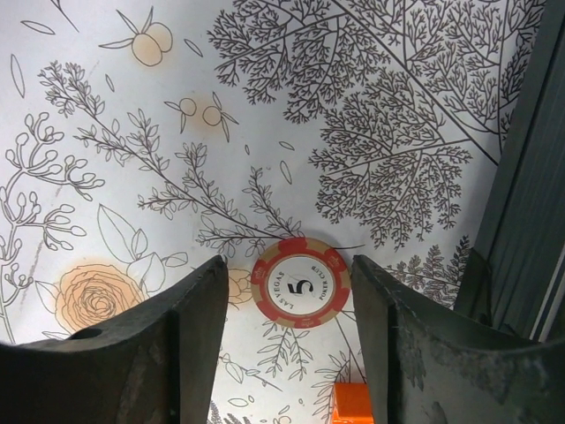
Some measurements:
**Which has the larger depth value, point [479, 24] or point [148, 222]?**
Point [148, 222].

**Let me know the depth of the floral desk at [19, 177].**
Roughly 14.6 centimeters.

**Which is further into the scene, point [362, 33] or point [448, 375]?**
Point [362, 33].

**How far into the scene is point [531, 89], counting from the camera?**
Roughly 11.3 centimeters.

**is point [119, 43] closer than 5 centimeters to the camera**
No.

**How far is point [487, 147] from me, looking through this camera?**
Roughly 13.6 centimeters.

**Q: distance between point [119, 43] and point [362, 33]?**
Roughly 8.2 centimeters.

